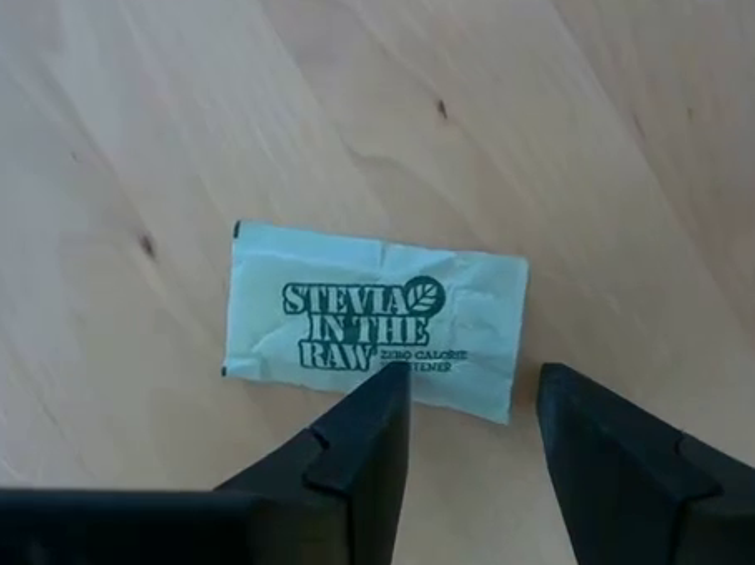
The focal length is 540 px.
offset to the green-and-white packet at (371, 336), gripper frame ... Left: 1.8 cm / up: 0.8 cm / forward: 0.6 cm.
